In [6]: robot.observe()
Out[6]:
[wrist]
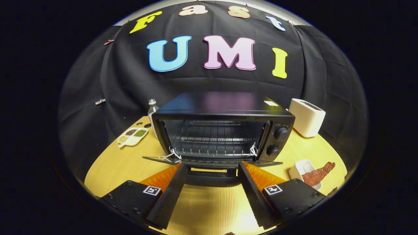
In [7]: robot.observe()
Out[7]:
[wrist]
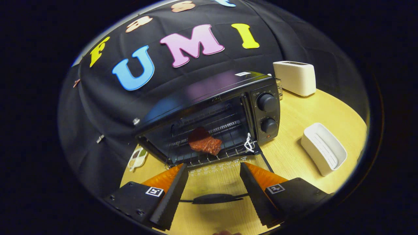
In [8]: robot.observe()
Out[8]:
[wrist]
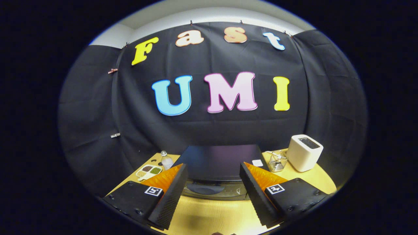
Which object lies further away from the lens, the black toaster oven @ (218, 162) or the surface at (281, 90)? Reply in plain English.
My answer is the surface at (281, 90).
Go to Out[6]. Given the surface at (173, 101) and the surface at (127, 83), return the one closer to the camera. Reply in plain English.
It looks like the surface at (173, 101) is nearer.
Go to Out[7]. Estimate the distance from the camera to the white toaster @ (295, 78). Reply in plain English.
Looks like 30.7 centimeters.
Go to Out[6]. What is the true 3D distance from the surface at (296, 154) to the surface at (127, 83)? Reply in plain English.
That's roughly 106.2 centimeters.
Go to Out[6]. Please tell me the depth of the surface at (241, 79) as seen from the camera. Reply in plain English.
The depth is 65.0 centimeters.
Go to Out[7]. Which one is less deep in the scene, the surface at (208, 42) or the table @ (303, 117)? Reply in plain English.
It's the table @ (303, 117).
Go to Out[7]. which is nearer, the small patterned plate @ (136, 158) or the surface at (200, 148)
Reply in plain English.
Should be the surface at (200, 148).
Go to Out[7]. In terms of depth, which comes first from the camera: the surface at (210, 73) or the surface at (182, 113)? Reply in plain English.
It's the surface at (182, 113).
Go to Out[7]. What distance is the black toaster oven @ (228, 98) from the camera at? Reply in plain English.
That's 16.4 centimeters.
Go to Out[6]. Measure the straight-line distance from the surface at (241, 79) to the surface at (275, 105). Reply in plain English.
roughly 48.3 centimeters
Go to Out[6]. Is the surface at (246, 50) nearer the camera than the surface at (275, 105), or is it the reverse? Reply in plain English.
I'd say the surface at (275, 105).
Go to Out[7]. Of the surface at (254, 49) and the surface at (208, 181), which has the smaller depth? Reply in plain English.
The closer one is the surface at (208, 181).
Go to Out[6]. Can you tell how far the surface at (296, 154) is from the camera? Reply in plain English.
Depth: 28.6 centimeters.
